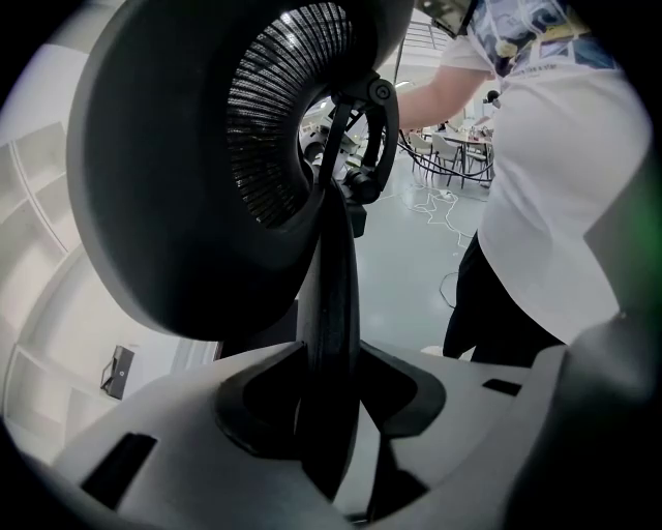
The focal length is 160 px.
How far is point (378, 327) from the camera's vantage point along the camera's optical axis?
0.926 meters

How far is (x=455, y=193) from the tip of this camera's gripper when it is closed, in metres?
2.524

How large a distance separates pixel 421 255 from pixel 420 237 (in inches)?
9.07

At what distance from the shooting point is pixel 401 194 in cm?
193.8

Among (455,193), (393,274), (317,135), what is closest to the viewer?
(317,135)

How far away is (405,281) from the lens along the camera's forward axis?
1087mm

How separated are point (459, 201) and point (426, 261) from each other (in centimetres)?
119.6

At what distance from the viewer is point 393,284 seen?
1.100 m

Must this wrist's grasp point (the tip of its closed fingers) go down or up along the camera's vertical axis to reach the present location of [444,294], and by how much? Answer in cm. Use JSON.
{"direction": "down", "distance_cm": 15.1}

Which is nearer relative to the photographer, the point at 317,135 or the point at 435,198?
the point at 317,135

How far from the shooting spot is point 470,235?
1.177 metres

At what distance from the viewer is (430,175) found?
216.9 cm

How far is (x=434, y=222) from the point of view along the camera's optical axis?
141.1 cm

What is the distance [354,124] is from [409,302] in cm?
102.9

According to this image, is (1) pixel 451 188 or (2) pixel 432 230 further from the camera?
(1) pixel 451 188

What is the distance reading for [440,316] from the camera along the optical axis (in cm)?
84.9

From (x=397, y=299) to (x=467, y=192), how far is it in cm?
200.1

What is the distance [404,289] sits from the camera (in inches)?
41.18

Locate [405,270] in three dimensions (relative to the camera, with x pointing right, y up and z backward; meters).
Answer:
(0.588, -0.044, -1.144)

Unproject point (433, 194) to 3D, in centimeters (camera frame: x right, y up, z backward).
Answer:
(138.8, 95.4, -176.3)

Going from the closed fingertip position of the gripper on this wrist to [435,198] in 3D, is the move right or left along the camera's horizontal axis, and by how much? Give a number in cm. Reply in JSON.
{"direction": "right", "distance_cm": 134.2}

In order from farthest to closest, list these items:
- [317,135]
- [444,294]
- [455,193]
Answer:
[455,193]
[444,294]
[317,135]

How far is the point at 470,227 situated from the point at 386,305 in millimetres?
1241

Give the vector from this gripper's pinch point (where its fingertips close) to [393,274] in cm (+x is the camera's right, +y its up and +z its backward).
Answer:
(47.9, -2.2, -104.3)

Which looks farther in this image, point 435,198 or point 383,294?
point 435,198

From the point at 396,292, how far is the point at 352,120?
104.1cm

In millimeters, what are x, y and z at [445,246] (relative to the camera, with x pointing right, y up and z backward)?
(1003, 159, -1180)
